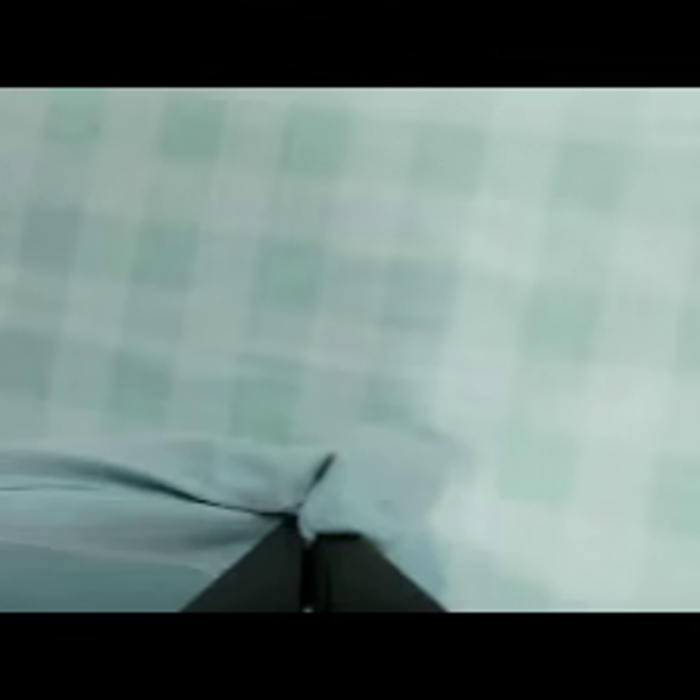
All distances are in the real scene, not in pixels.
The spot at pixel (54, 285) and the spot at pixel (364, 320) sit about 19.5 centimetres from each other.
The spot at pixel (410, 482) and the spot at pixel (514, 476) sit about 5.5 centimetres from each other.
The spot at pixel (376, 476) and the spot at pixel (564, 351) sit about 12.2 centimetres from each other.
